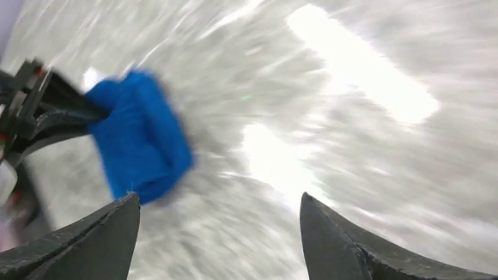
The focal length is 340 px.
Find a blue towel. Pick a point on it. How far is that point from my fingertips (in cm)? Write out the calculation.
Where the fingertips would meet: pixel (218, 202), depth ≈ 14.9 cm
Blue towel: pixel (143, 149), depth ≈ 36.3 cm
Forward = object depth − fingertip depth = 36.3 − 14.9 = 21.4 cm
Right of the fingertips ≈ -8.8 cm
Down from the fingertips ≈ -3.1 cm
Total distance = √(forward² + right² + down²) = √(21.4² + (-8.8)² + (-3.1)²) = 23.3 cm
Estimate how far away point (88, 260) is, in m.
0.097
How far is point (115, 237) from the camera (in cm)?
11.8
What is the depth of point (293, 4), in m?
0.295
